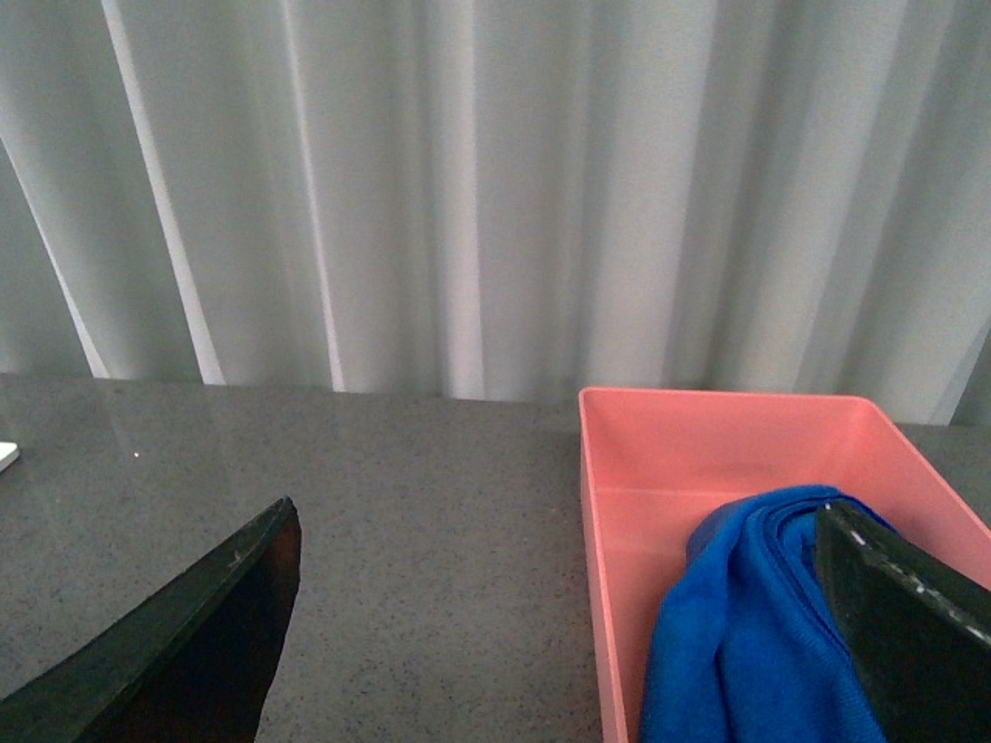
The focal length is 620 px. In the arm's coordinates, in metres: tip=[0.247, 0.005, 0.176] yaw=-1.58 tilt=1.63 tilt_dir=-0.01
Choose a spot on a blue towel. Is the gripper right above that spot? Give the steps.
Blue towel: at (759, 621)
Where the gripper would land: below the picture
Error right in the picture ≈ 0.149 m
Error up in the picture ≈ 0.192 m
Picture right, in the arm's axes = (cos(yaw), sin(yaw)) = (cos(-1.58), sin(-1.58)) = (-0.009, -1.000)
Picture up, in the arm's axes = (-sin(yaw), cos(yaw)) = (1.000, -0.009)
Move = error right × picture right + error up × picture up = 0.149 × (-0.009, -1.000) + 0.192 × (1.000, -0.009) = (0.191, -0.151) m
New position = tip + move = (0.247, 0.005) + (0.191, -0.151) = (0.438, -0.146) m
Distance to move = √(0.191² + (-0.151)²) = 0.243 m
Lined up (within 0.02 m)? 0.243 ≥ 0.02, so no
